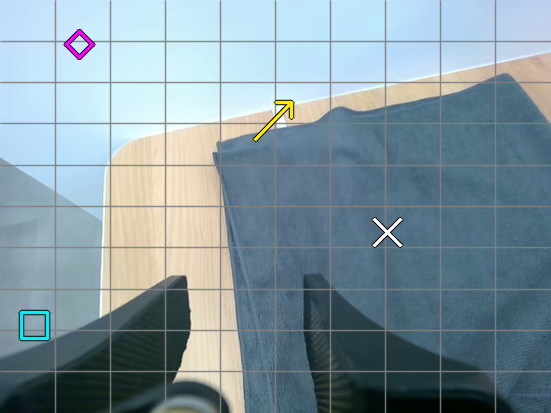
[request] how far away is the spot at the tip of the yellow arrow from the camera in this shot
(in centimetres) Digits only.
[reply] 36.2
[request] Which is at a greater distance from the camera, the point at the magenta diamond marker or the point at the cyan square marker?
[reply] point at the cyan square marker
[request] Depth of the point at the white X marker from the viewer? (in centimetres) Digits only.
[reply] 30.6
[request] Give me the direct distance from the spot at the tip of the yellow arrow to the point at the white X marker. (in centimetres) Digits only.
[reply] 17.1
